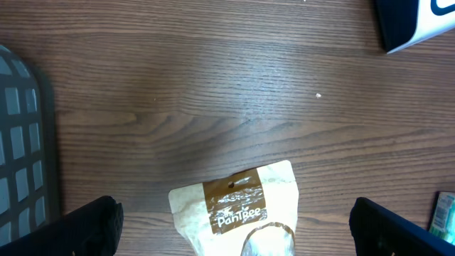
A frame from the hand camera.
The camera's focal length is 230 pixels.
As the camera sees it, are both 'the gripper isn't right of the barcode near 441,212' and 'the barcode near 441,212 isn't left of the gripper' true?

yes

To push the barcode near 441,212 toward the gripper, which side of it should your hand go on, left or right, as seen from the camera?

right

